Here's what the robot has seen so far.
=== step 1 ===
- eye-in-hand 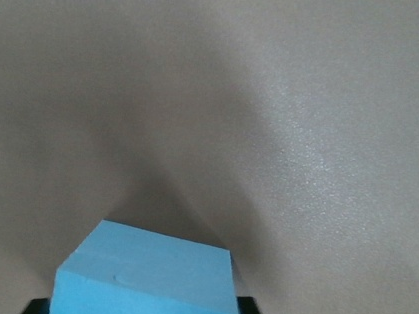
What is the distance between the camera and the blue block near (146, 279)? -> approx. 12.1cm
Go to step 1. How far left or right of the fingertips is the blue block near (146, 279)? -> 0.4cm right
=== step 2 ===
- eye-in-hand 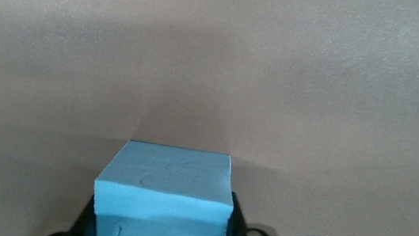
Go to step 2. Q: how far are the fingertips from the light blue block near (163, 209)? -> approx. 3.2cm
